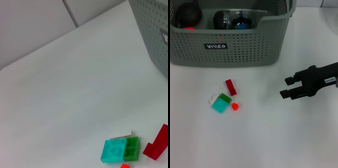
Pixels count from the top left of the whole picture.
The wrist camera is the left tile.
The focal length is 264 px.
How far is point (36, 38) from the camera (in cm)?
69.1
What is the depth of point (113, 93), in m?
0.447
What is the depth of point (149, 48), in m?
0.421
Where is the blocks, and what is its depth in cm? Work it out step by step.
Pixel: (113, 151)
Edges: (102, 151), (139, 148)
Size in pixels = √((139 - 102)² + (151 - 148)²) = 37 px
Physical size ≈ 5.0 cm
Distance = focal length · physical size / size in pixels = 264 · 5.0 / 37 = 35.7 cm
